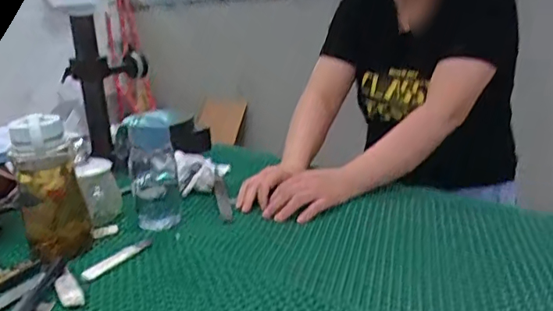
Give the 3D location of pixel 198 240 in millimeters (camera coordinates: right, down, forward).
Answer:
(-102, 111, 695)

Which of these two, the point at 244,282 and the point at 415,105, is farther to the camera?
the point at 415,105

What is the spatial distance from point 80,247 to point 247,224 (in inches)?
8.60

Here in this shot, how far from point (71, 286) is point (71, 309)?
0.138 ft

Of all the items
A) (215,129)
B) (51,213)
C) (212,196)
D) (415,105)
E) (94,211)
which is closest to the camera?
(51,213)

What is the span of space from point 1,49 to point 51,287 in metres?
2.020

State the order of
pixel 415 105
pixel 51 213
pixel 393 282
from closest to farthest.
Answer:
pixel 393 282 → pixel 51 213 → pixel 415 105

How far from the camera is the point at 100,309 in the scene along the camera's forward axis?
55.2 centimetres

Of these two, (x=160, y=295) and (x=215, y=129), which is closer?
(x=160, y=295)

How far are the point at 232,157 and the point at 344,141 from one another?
0.791ft

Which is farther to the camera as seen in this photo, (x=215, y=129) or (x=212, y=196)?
(x=215, y=129)

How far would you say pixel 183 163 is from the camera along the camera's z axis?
36.05 inches

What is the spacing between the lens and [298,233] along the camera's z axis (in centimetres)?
69.6

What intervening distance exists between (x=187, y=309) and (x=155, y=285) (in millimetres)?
65

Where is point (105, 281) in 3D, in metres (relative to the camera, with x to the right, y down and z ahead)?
(-0.191, 0.142, 0.600)

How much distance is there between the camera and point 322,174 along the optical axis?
0.865 metres

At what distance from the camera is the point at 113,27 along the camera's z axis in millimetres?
2604

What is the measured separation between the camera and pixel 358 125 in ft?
3.455

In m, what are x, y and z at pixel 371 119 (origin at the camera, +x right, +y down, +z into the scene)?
(0.182, -0.069, 1.015)

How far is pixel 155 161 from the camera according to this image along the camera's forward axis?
0.737 metres

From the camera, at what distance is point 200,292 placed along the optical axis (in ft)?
1.865

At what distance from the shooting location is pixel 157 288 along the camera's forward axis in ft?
1.914

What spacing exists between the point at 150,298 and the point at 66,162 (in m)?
0.204
